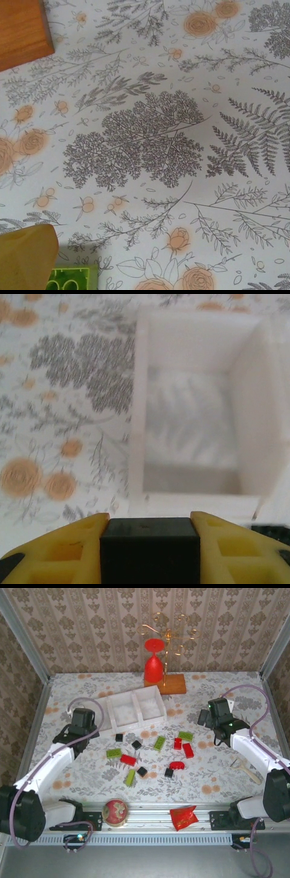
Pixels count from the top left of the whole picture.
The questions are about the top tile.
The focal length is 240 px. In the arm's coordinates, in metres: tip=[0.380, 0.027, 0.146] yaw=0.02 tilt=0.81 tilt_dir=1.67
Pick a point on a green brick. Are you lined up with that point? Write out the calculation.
Green brick: pixel (72, 279)
Where the gripper would land, going straight down: (186, 235)
Offset right in the image ~ -0.093 m
Offset up in the image ~ -0.032 m
Image right, in the arm's axes = (cos(yaw), sin(yaw)) = (cos(0.02), sin(0.02)) = (1.000, 0.020)
Image up, in the arm's axes = (-sin(yaw), cos(yaw)) = (-0.020, 1.000)
Move = offset right * image right + offset up * image up = -0.093 * (1.000, 0.020) + (-0.032) * (-0.020, 1.000) = (-0.092, -0.034) m
Target = tip + move = (0.380, 0.027) + (-0.092, -0.034) = (0.288, -0.007) m
Length of the move = sqrt((-0.092)**2 + (-0.034)**2) = 0.098 m
Lined up (within 0.02 m)? 0.098 >= 0.02, so no
